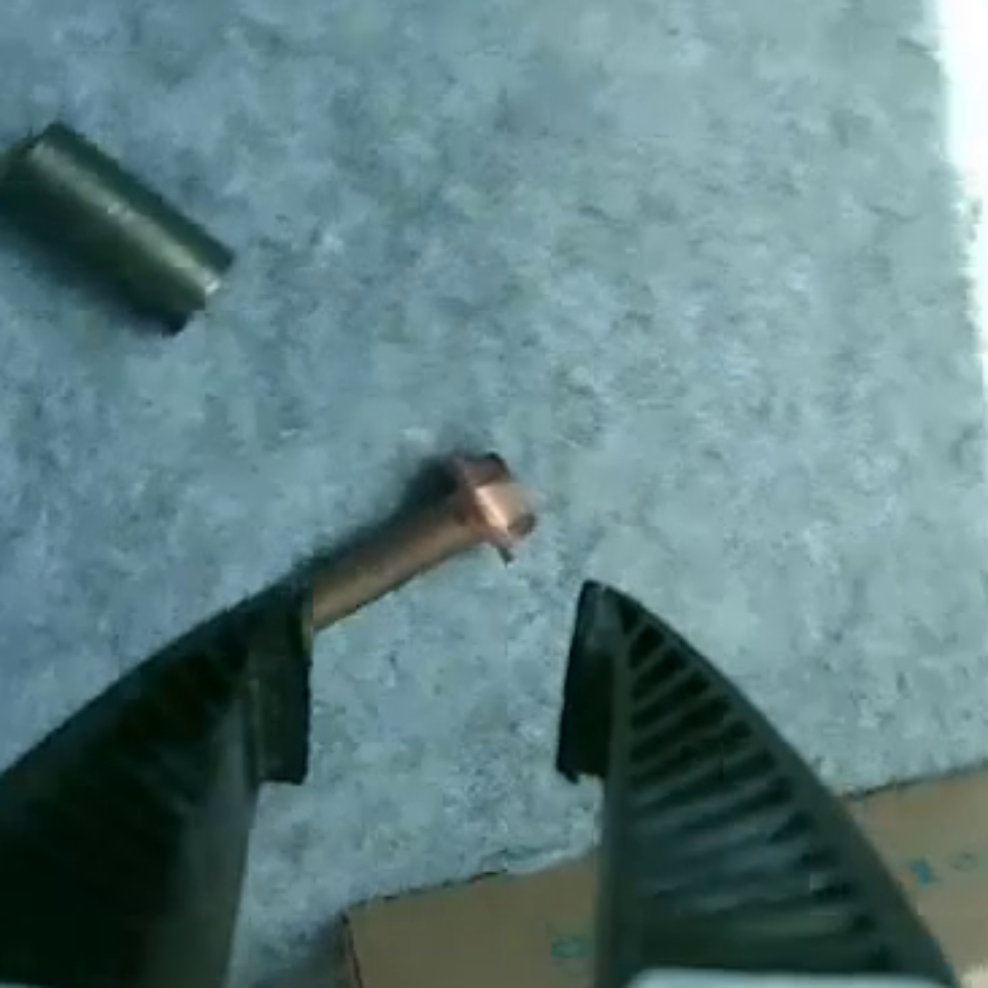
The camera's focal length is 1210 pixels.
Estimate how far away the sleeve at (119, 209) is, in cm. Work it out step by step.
Real size: about 1.6 cm
Endpoints: (81, 264), (142, 178)
Apparent size = sqrt((142 - 81)^2 + (264 - 178)^2) = 105 px
Distance from the camera = focal length * real size / apparent size = 1210 * 1.6 / 105 = 18.4 cm
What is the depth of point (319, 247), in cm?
20.7
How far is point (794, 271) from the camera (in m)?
0.227
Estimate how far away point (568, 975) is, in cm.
20.9
